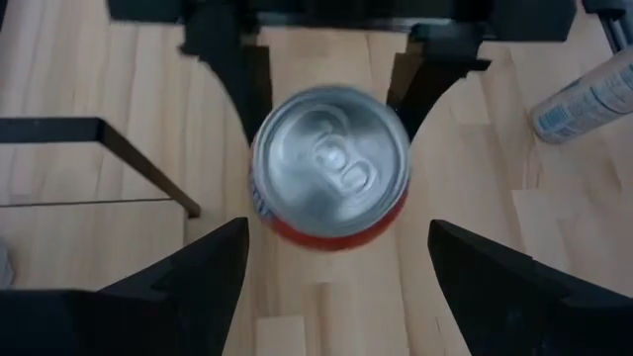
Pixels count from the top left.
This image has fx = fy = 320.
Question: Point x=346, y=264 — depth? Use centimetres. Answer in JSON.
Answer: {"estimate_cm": 30.3}

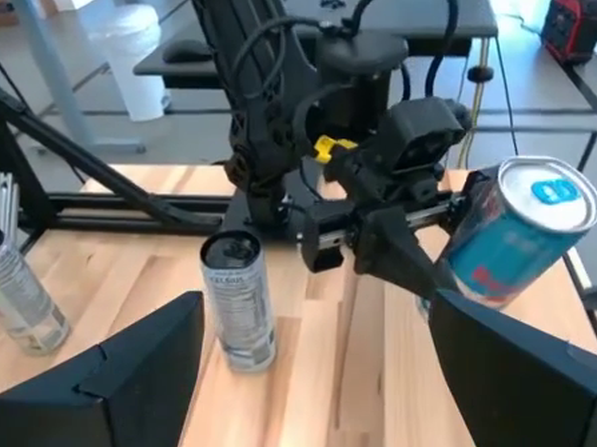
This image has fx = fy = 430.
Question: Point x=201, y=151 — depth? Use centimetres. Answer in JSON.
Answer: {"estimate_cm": 244.0}

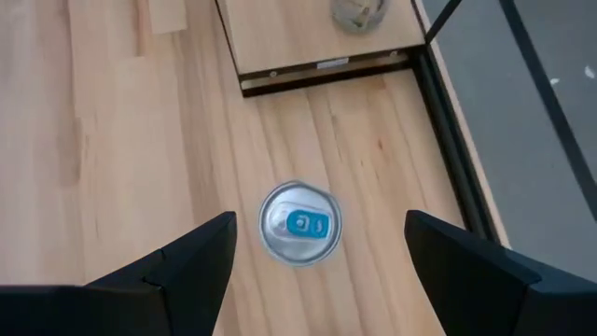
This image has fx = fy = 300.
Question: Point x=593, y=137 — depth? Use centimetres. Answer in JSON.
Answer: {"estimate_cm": 125.1}

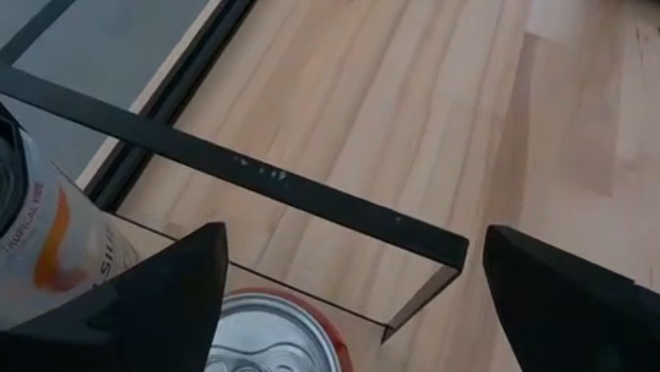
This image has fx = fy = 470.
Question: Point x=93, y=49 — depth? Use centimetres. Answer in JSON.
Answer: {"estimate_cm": 147.7}

